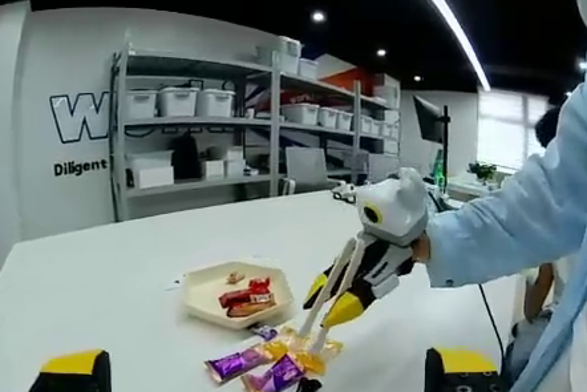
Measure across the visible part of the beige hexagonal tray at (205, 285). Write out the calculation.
Physical size ~ 20.3 cm
Opposite edges: (183, 295), (291, 295)
Size in pixels = 291 - 183 = 108 px
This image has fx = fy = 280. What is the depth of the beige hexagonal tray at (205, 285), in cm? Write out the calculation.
Depth = focal length * physical size / size in pixels = 280 * 20.3 / 108 = 52.6 cm
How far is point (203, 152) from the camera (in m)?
2.88
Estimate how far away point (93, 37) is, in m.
1.83
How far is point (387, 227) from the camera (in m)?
0.30
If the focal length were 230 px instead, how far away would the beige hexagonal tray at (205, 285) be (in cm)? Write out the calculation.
Depth = focal length * physical size / size in pixels = 230 * 20.3 / 108 = 43.2 cm
